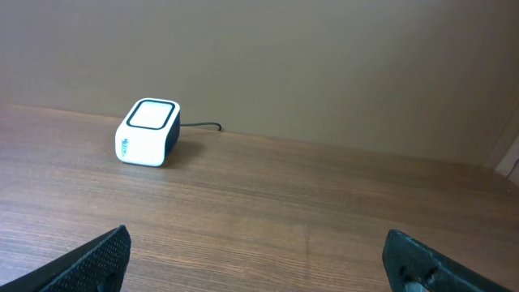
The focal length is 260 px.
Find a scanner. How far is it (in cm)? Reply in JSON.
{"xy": [147, 131], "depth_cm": 45.5}
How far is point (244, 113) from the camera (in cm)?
61.2
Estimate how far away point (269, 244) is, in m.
0.34
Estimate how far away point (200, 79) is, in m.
0.58
